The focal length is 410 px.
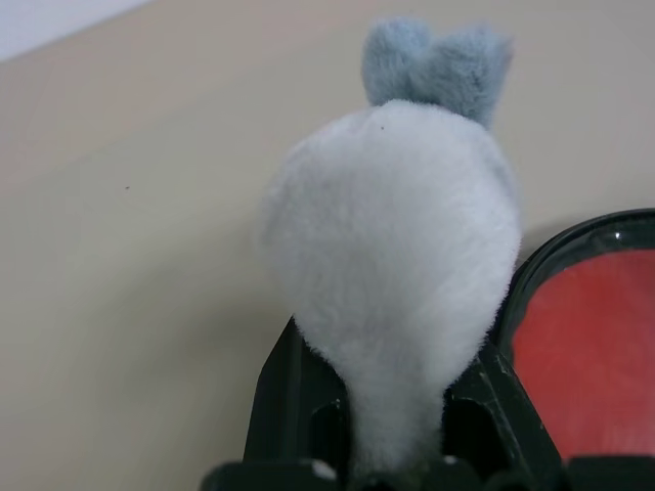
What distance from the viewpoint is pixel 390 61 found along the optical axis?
79 mm

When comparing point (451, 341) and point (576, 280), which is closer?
point (451, 341)

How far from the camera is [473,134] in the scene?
0.228ft

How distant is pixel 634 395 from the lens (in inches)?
5.42

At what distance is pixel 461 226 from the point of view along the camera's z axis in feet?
0.20

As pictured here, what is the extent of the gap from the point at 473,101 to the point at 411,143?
0.02m

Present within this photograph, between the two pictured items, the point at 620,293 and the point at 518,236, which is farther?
the point at 620,293

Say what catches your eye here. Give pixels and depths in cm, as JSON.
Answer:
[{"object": "pale blue-grey ball", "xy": [393, 235], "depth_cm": 5.9}]

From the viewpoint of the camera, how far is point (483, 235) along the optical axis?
61 mm

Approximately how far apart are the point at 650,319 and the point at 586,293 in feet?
0.08

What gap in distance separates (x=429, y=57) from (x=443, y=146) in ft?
0.07

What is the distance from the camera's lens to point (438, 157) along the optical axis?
0.06 metres

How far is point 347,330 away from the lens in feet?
0.20

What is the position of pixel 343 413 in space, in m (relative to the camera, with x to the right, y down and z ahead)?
(0.002, 0.025, 0.061)

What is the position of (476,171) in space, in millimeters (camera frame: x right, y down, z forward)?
(24, -12, 64)

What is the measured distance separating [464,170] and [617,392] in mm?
126

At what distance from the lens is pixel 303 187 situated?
0.07 m

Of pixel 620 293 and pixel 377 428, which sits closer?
pixel 377 428
